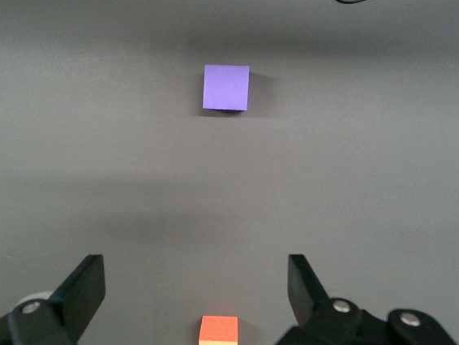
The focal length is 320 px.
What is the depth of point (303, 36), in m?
0.474
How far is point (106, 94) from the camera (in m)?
0.506
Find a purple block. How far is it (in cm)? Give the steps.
Pixel: (225, 88)
Edges: (203, 86), (247, 88)
Apparent size = √((247 - 203)² + (88 - 86)²) = 44 px
True size ≈ 6.1 cm
Distance from the camera = focal length × true size / apparent size = 320 × 6.1 / 44 = 44.4 cm
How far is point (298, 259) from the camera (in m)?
0.142
